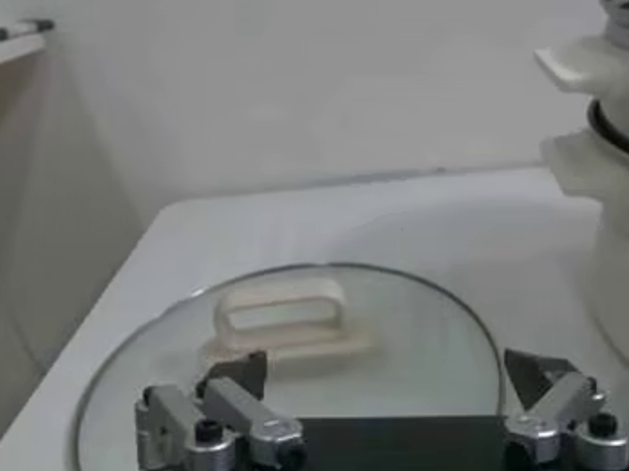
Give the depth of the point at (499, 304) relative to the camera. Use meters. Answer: 0.454 m.
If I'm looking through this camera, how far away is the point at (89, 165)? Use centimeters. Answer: 73.2 cm.
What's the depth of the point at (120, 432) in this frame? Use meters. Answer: 0.387 m.
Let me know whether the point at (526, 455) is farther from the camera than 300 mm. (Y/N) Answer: N.
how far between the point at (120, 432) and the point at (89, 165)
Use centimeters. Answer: 43.0 cm.
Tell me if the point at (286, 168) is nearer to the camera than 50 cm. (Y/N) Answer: N.
